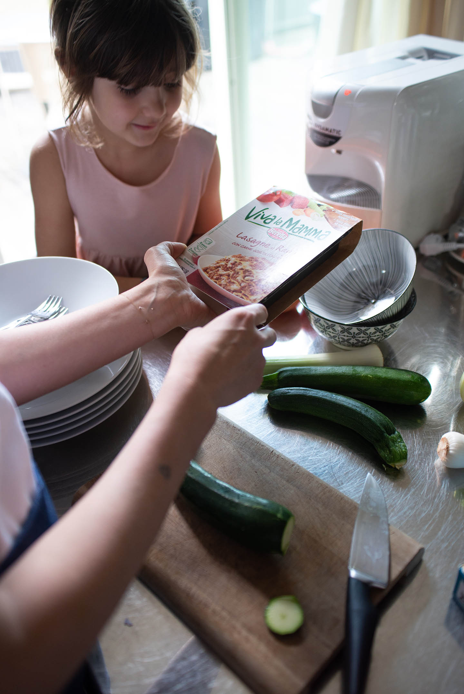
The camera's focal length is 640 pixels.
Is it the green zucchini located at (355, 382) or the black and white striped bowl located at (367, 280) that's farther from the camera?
The black and white striped bowl.
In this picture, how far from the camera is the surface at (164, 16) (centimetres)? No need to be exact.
80 centimeters.
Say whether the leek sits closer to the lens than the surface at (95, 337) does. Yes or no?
No.
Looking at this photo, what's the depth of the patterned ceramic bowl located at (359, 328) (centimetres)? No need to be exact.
75 centimeters.
